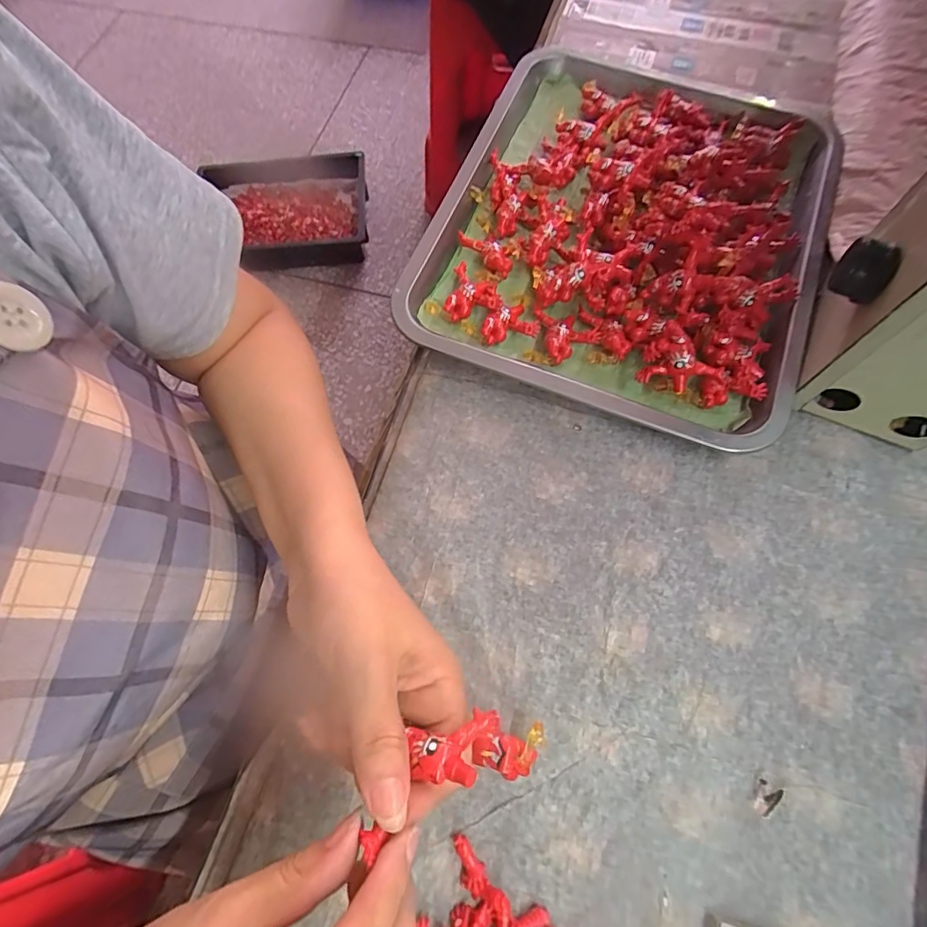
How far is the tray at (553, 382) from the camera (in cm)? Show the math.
Edge pixels: (403, 269), (795, 402)
Real size ≈ 30.3 cm
Apparent size = sqrt((795 - 403)^2 + (402 - 269)^2) = 414 px
Focal length ≈ 510 px
Depth = focal length * real size / apparent size = 510 * 30.3 / 414 = 37.3 cm
